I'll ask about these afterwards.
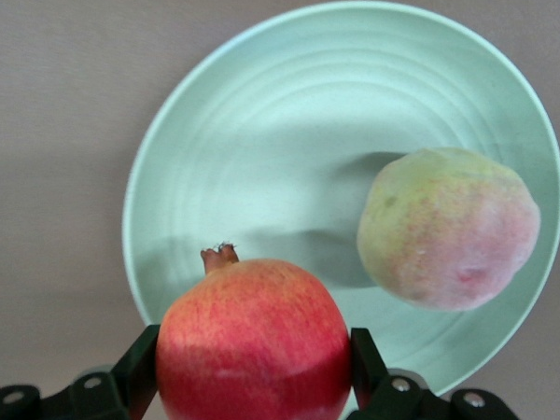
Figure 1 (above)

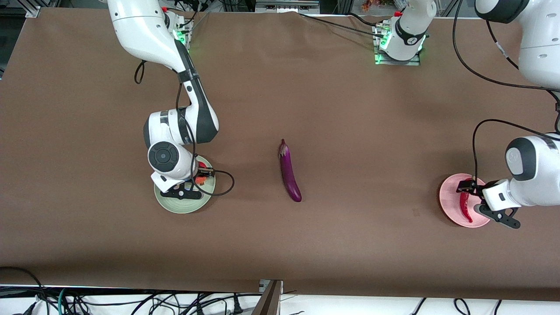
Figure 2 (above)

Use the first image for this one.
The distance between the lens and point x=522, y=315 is 20.3cm.
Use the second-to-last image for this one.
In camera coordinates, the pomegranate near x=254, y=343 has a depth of 11.4cm.
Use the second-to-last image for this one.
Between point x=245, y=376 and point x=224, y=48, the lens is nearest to point x=245, y=376.
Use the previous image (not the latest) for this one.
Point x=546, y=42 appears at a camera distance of 19.0cm.
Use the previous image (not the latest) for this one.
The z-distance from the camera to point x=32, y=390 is 10.7cm.
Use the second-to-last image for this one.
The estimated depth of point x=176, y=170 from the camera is 17.8cm.
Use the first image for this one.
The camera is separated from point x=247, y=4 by 17.6cm.
